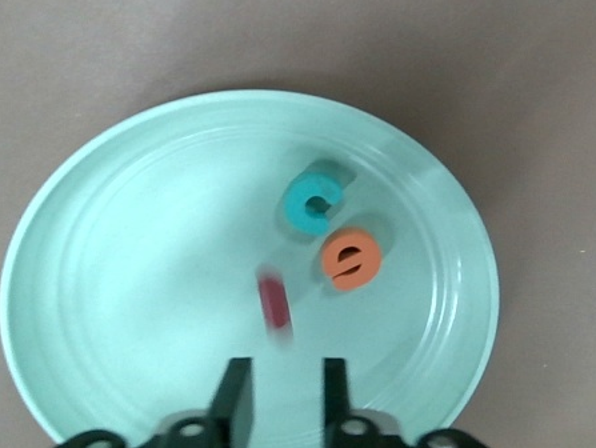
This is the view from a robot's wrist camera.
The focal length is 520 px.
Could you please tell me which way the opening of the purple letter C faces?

The letter C is actually teal blue, not purple.

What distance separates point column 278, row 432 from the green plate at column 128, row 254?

I get 11.1 cm.

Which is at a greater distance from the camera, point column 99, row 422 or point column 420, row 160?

Looks like point column 99, row 422.

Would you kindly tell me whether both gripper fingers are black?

Yes, both are black.

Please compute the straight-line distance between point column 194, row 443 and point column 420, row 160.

12.1 cm or so.

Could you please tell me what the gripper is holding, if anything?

Nothing; it appears empty.

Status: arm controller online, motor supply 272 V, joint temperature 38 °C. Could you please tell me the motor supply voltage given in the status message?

272 V

